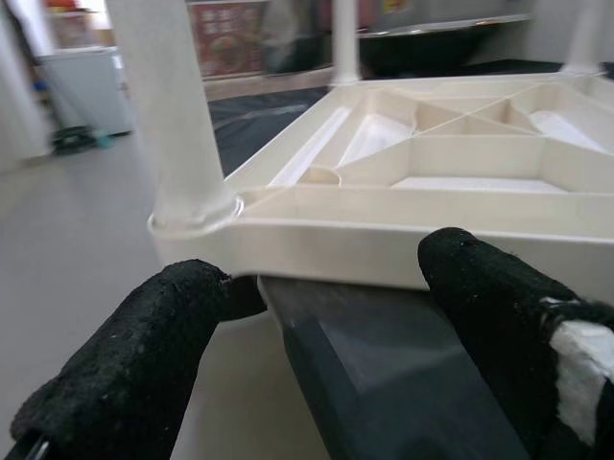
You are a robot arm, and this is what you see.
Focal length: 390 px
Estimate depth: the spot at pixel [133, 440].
0.061 metres.

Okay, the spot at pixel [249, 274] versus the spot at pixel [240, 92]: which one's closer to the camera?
The spot at pixel [249, 274].

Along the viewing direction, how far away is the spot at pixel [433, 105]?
0.440 metres.

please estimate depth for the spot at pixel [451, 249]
0.092 metres.

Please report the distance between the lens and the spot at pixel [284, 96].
0.747 metres.

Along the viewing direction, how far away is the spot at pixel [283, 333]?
0.199 metres.

